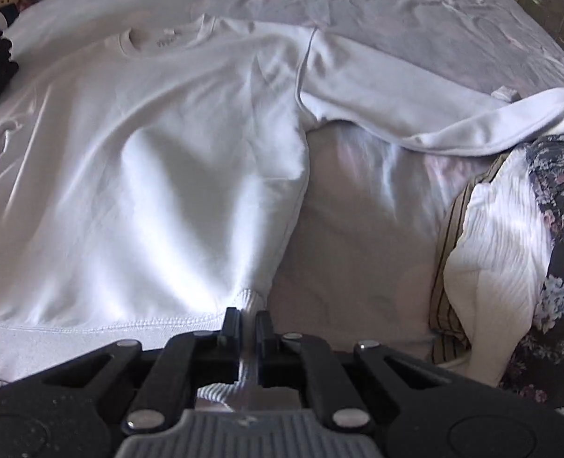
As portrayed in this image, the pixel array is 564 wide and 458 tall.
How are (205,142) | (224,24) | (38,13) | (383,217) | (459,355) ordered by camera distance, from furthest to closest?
1. (38,13)
2. (224,24)
3. (205,142)
4. (383,217)
5. (459,355)

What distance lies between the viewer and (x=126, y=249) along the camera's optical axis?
367mm

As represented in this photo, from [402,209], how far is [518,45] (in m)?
0.569

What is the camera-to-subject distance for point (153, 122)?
1.504 feet

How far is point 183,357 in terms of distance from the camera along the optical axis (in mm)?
80

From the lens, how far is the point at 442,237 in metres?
0.353

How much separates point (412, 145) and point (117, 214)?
14.68 inches

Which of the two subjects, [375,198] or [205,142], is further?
[205,142]

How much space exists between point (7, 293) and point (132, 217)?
0.681 feet

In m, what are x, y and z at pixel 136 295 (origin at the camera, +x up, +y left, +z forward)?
(-0.070, 0.152, 0.340)

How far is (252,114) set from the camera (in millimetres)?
455

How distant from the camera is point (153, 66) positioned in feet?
1.723

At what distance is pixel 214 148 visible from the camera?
16.89 inches

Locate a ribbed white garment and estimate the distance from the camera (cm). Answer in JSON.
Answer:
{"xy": [494, 257], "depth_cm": 29.5}

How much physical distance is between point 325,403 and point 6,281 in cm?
47.3

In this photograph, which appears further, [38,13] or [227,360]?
[38,13]

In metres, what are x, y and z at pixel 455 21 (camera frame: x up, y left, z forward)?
(0.438, -0.380, 0.577)

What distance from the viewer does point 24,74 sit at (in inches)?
23.09
